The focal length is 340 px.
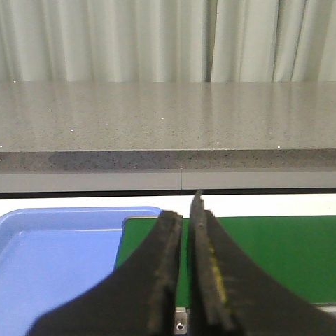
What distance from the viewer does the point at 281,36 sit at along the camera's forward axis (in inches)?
43.12

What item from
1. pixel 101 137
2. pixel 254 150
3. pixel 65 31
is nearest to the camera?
pixel 254 150

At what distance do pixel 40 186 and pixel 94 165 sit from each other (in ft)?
0.36

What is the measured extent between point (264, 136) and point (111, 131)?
308mm

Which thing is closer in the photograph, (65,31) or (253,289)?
(253,289)

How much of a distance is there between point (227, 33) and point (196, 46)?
0.11m

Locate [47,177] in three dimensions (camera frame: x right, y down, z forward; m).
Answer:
(-0.217, 0.017, 0.641)

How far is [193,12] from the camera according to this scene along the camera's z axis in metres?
1.07

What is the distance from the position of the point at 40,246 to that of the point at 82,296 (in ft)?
1.62

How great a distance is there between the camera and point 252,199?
2.058 feet

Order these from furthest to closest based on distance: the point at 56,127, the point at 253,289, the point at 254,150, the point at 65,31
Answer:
the point at 65,31 → the point at 56,127 → the point at 254,150 → the point at 253,289

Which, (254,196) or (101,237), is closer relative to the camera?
(101,237)

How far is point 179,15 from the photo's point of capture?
3.577ft

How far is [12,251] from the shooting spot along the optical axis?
0.52 metres

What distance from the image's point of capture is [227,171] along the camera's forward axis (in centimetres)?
62.5

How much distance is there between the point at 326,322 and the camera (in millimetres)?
60

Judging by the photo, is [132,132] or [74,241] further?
[132,132]

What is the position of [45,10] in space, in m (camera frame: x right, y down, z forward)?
(-0.382, -0.490, 1.081)

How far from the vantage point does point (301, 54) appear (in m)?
1.11

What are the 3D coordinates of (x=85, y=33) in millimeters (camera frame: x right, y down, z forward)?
(-266, -438, 1119)

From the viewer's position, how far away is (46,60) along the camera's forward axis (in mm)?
1155

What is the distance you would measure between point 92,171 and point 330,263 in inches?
16.45

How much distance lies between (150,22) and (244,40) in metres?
0.31
